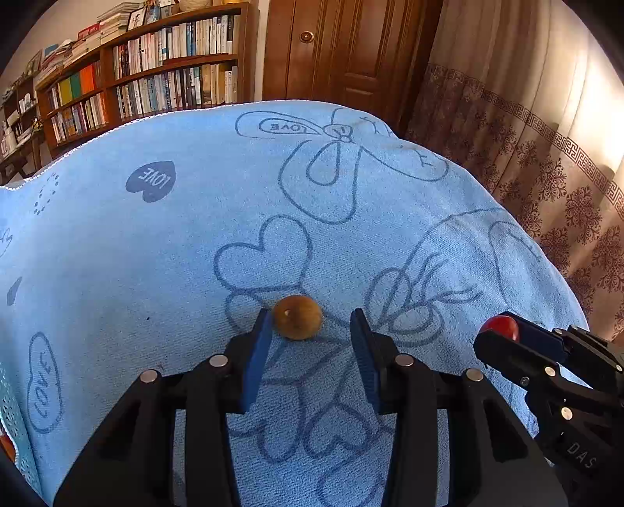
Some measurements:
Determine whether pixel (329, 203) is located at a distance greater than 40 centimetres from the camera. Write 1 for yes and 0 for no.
0
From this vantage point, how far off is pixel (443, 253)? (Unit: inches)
It's 7.7 inches away.
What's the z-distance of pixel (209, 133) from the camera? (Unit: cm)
Close to 27.7 centimetres.
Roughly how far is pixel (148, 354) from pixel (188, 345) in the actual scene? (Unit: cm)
2.8 centimetres
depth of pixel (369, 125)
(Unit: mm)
The depth is 339 millimetres.
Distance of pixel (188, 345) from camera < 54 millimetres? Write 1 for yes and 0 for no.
0
